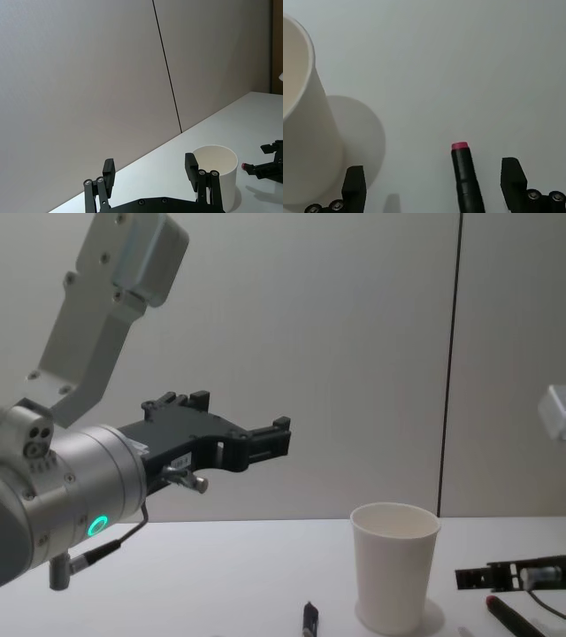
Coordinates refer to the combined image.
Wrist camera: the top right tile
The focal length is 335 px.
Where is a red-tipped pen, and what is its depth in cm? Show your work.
Pixel: (467, 188)
Endpoints: (457, 196), (480, 191)
Apparent span = sqrt((480 - 457)^2 + (196 - 191)^2) = 24 px
Actual span ≈ 1.5 cm
Depth = focal length * actual span / apparent span = 335 * 1.5 / 24 = 20.9 cm
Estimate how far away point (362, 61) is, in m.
0.299
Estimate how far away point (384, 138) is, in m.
0.256
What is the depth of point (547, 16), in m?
0.320
